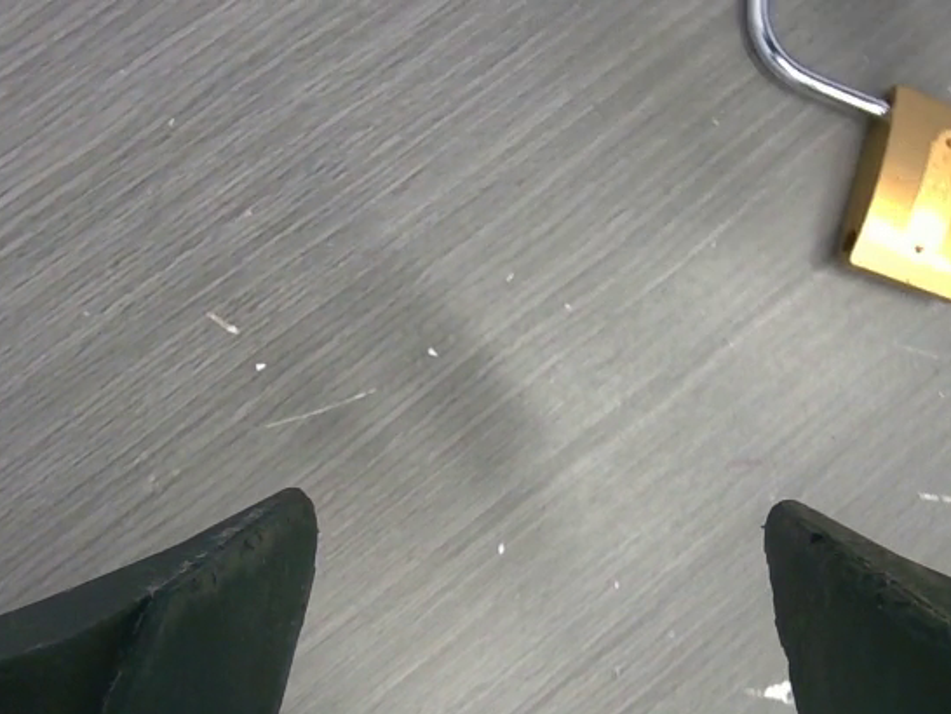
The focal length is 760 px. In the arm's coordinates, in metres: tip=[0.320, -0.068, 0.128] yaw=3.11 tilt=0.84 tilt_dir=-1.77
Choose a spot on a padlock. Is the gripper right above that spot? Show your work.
Padlock: at (936, 155)
Going straight down, the gripper lands at: (479, 456)
Offset right in the picture: about 0.159 m
Offset up in the picture: about 0.106 m
Picture right, in the arm's axes = (cos(yaw), sin(yaw)) = (cos(3.11), sin(3.11)) = (-1.000, 0.032)
Picture up, in the arm's axes = (-sin(yaw), cos(yaw)) = (-0.032, -1.000)
Move = offset right * picture right + offset up * picture up = 0.159 * (-1.000, 0.032) + 0.106 * (-0.032, -1.000) = (-0.162, -0.101) m
Goal = tip + move = (0.320, -0.068) + (-0.162, -0.101) = (0.158, -0.169) m
Distance to move = sqrt((-0.162)^2 + (-0.101)^2) = 0.191 m
Lined up (within 0.02 m)? 0.191 >= 0.02, so no
